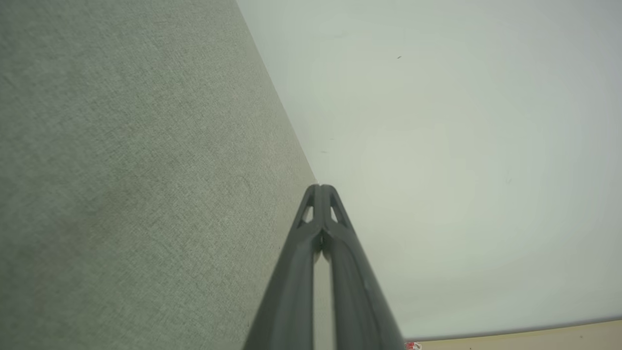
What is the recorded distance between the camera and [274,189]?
0.313 m

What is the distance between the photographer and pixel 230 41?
0.302 m

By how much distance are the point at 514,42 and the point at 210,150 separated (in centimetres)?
55.9

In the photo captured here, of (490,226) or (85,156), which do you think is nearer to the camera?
(85,156)

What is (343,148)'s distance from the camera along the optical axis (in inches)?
22.71

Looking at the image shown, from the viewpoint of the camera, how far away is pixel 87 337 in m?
0.109

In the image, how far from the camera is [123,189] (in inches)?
5.41

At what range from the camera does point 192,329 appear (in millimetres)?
162

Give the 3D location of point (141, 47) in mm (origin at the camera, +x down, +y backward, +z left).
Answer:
(-101, -169, 126)

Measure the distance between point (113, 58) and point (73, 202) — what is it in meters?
0.097

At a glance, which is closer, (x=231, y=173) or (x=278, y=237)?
(x=231, y=173)

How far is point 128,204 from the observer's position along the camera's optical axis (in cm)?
13.9

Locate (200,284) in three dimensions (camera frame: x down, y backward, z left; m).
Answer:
(0.075, -0.174, 0.083)

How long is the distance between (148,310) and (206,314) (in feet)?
0.153

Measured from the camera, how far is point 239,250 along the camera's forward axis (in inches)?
8.61

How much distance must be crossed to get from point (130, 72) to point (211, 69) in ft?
0.324

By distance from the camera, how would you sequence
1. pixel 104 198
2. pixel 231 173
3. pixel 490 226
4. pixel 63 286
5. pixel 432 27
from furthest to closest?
1. pixel 490 226
2. pixel 432 27
3. pixel 231 173
4. pixel 104 198
5. pixel 63 286

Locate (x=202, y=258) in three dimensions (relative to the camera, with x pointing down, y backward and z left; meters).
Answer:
(0.057, -0.180, 0.084)

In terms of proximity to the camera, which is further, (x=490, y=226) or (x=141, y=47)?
(x=490, y=226)

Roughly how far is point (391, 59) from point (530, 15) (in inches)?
9.57

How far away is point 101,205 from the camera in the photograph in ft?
0.413

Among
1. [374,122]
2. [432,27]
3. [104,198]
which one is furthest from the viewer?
[374,122]

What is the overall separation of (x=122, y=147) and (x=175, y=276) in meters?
0.090
